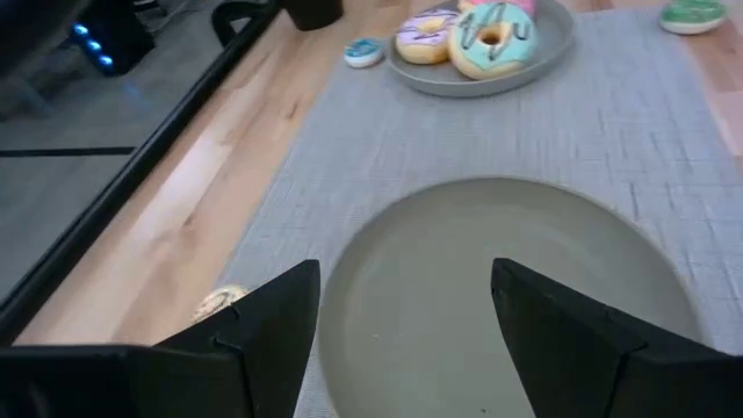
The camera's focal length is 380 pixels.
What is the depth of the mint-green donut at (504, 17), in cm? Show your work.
Actual span ≈ 7.9 cm
Edge pixels: (451, 46), (534, 25)
Span in pixels = √((534 − 451)² + (46 − 25)²) = 86 px
Depth = focal length × actual span ÷ span in pixels = 380 × 7.9 ÷ 86 = 34.9 cm
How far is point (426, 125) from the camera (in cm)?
36.0
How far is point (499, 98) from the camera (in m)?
0.361
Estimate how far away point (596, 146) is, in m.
0.294
